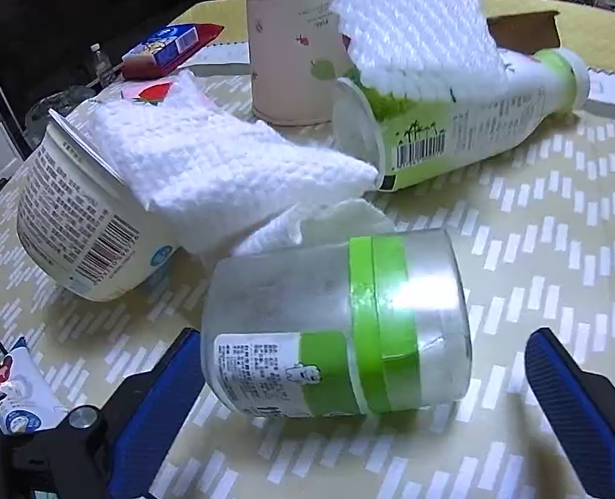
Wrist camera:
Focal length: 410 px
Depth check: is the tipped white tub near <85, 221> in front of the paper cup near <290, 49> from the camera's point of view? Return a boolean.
true
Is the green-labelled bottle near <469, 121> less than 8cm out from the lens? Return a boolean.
false
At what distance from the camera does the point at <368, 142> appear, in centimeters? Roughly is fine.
~17cm
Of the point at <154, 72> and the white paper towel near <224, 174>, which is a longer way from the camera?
the point at <154, 72>
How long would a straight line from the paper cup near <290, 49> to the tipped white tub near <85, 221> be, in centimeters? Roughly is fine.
~15cm
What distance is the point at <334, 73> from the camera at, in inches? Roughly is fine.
~9in
